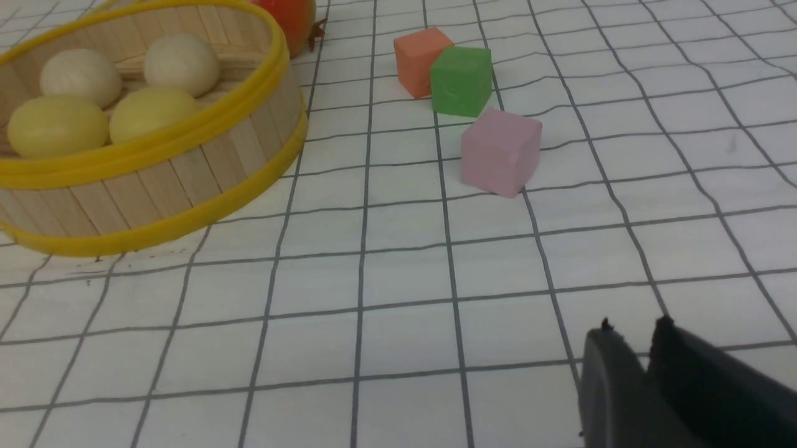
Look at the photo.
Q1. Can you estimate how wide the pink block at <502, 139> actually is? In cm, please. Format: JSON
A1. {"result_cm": 4.9}

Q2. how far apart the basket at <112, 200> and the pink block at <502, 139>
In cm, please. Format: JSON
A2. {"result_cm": 21.8}

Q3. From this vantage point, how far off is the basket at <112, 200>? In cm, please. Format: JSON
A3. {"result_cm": 31.2}

